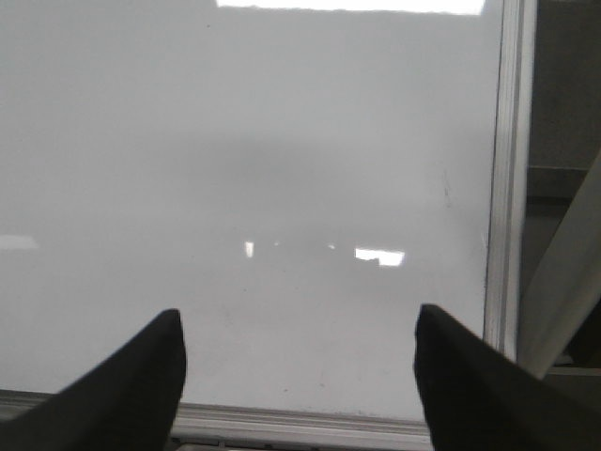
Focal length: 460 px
1. How far is the whiteboard at (268,173) displaced sideways from the gripper fingers? A rough figure will do. Write numbers in words.
left: twenty millimetres
2. How far must I push the gripper forward so the fingertips line up with the whiteboard at (268,173)? A rough figure will do. Write numbers in words.
one hundred seventy-seven millimetres
